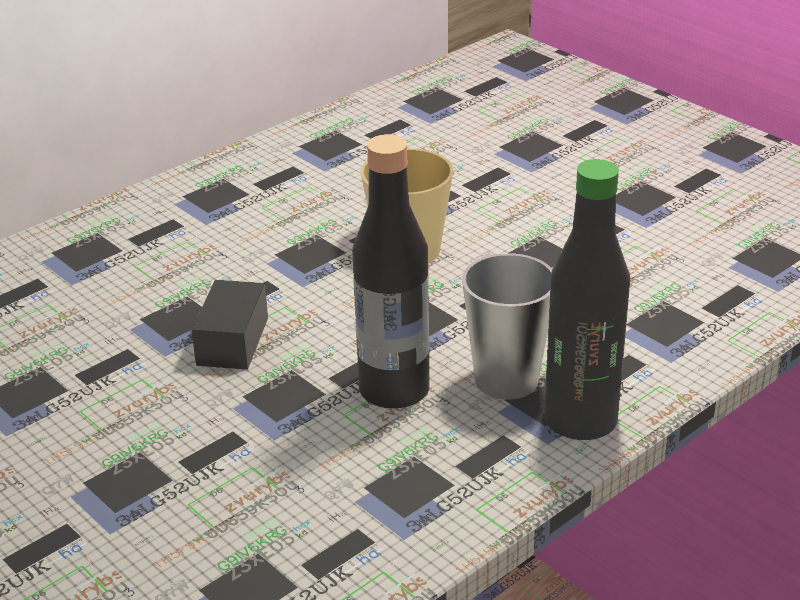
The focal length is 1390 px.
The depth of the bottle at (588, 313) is 41.0 in.
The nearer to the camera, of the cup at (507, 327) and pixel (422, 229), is the cup at (507, 327).
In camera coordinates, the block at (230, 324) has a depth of 46.8 in.
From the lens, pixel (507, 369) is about 44.7 in away.
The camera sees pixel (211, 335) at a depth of 46.6 in.
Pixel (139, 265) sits 52.7 in from the camera.
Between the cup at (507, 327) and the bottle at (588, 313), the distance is 3.3 in.
